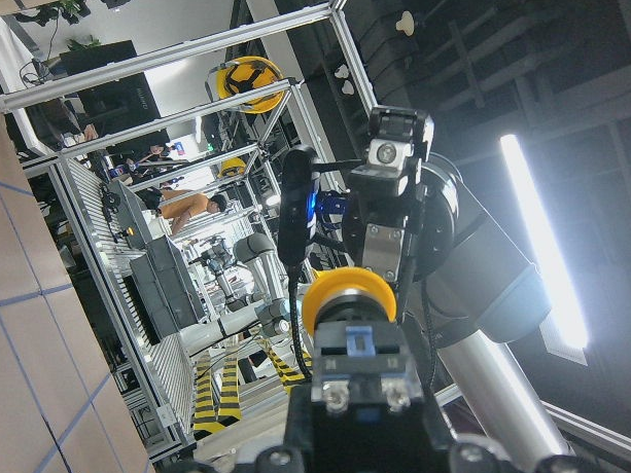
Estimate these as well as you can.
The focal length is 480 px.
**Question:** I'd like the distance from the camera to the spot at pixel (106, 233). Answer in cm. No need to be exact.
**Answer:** 183 centimeters

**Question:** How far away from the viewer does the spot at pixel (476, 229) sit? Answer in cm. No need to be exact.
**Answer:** 43 centimeters

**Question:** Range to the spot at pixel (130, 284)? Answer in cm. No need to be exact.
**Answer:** 180 centimeters

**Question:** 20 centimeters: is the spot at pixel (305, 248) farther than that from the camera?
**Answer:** Yes

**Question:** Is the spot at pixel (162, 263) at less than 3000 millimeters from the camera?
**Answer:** Yes

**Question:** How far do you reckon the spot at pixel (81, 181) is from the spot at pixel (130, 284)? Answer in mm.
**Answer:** 422 millimeters

